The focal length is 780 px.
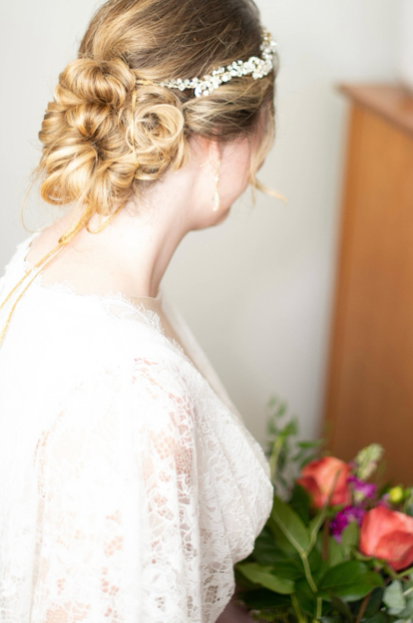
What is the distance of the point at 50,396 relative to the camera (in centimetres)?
78

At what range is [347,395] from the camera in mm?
1833

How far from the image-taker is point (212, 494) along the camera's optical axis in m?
0.91

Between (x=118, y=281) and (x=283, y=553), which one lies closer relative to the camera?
(x=118, y=281)

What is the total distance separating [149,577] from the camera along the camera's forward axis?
30.2 inches

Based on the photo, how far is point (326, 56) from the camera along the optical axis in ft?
5.56

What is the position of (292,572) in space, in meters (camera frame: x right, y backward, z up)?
(0.11, -1.03, -0.33)

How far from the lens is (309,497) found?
1119mm

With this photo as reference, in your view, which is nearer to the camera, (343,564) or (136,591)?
(136,591)

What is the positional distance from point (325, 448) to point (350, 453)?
0.14 meters

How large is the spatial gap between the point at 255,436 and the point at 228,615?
846 millimetres

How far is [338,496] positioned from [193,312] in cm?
82

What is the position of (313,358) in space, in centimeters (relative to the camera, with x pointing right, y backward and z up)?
(27, -197, -12)

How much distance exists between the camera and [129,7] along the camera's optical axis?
0.89m

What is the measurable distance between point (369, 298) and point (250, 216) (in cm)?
34

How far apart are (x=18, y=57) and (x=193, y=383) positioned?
0.96 metres

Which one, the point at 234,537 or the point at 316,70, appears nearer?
the point at 234,537

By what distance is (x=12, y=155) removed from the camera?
5.27 feet

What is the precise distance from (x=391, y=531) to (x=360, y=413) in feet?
2.53

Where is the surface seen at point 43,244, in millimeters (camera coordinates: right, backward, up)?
(-201, -969, 83)

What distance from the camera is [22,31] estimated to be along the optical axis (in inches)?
60.1

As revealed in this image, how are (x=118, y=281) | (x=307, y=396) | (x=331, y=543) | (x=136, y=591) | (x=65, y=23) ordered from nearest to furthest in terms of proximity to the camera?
(x=136, y=591)
(x=118, y=281)
(x=331, y=543)
(x=65, y=23)
(x=307, y=396)

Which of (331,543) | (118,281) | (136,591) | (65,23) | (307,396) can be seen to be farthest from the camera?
(307,396)
